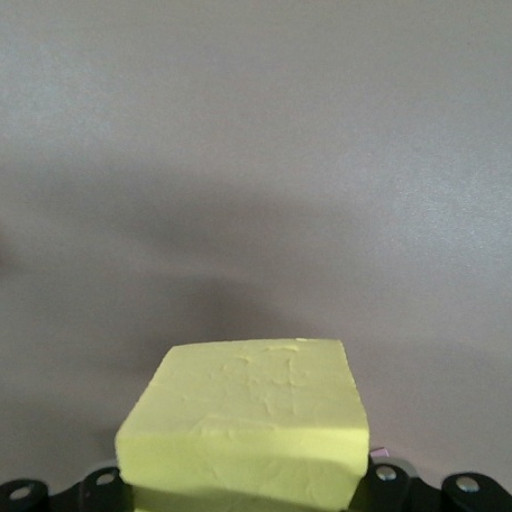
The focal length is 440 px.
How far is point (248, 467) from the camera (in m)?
0.11
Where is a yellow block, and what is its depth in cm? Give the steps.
Pixel: (241, 444)
Edge pixels: (116, 439), (368, 439)
Apparent span = 368 - 116 = 252 px
True span ≈ 6.3 cm
Distance from the camera = focal length × true span / apparent span = 440 × 6.3 / 252 = 11.0 cm
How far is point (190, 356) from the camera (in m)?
0.15
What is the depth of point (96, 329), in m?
0.29
